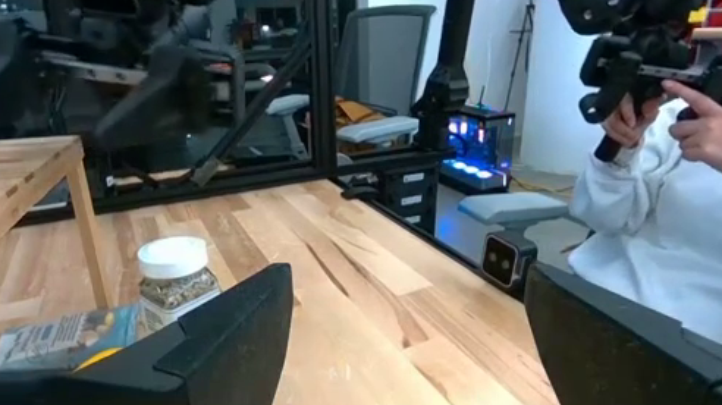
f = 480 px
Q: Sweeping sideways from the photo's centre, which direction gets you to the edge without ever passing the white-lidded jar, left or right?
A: right
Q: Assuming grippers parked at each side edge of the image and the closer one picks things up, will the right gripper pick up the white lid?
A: no
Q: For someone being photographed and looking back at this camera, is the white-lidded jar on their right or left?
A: right
